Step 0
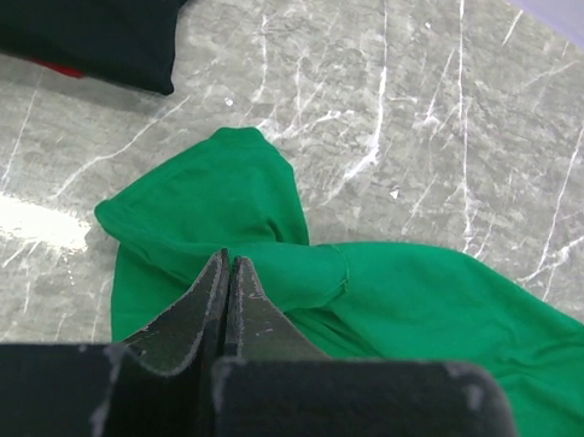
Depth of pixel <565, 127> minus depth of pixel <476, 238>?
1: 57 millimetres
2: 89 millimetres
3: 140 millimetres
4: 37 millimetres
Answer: 2
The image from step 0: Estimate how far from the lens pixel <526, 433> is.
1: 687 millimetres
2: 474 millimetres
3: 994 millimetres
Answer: 2
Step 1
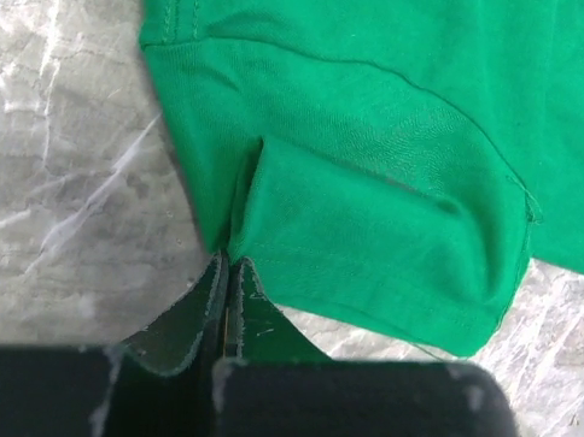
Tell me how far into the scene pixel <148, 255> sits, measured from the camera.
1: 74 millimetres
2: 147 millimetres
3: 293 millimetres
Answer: 2
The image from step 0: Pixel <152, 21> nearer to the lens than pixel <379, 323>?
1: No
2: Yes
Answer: 2
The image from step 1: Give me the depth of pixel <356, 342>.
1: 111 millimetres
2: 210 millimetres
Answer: 2
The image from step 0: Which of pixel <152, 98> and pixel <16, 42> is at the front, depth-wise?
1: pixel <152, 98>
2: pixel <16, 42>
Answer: 2
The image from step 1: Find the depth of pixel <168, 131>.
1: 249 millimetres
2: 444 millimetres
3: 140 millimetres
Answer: 3
